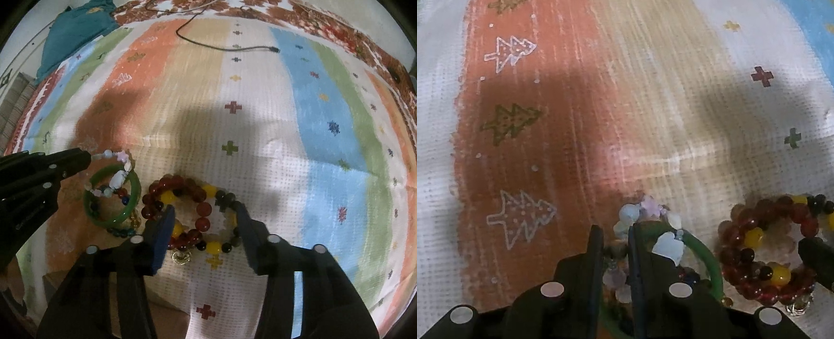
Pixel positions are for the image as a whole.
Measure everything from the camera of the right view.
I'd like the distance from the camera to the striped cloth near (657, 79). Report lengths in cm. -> 20 cm
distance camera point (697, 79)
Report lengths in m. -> 0.20 m
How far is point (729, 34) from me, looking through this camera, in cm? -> 22 cm
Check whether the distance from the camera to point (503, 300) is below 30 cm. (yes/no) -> yes
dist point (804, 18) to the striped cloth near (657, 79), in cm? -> 20 cm
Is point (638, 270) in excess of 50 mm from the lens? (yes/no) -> yes
